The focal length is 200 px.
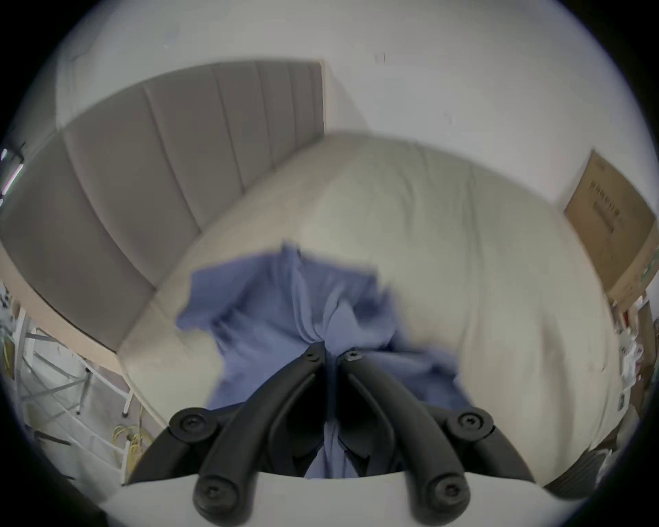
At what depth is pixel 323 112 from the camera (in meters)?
0.70

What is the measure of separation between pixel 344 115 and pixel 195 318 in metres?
1.01

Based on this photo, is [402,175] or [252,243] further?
[402,175]

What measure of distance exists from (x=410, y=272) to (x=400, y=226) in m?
0.12

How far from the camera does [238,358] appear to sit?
0.705ft

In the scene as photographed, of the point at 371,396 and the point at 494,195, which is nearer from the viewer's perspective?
the point at 371,396

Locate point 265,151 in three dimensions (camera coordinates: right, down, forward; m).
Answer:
(-0.180, -0.317, 0.473)

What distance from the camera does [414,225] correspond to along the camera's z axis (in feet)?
1.26

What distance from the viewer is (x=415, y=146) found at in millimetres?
778

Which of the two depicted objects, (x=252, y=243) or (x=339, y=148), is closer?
(x=252, y=243)

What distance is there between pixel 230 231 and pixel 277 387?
1.289ft

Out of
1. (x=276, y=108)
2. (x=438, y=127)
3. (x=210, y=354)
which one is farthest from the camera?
(x=438, y=127)

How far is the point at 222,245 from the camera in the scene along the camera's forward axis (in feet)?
1.17

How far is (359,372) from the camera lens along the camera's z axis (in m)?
0.08

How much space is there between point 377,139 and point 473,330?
906 millimetres

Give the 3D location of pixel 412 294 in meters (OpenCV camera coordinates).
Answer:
(0.129, 0.047, 0.286)

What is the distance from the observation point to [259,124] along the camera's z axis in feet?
1.32

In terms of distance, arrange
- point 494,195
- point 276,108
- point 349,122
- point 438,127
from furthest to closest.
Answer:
point 349,122
point 438,127
point 494,195
point 276,108

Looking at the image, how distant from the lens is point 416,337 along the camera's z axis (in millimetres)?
243

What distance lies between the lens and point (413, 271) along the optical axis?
1.026 ft

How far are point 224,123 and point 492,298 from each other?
63.7cm

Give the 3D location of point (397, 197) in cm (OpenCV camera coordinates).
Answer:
(17.1, -16.9, 45.6)

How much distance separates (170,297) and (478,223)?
0.71 m
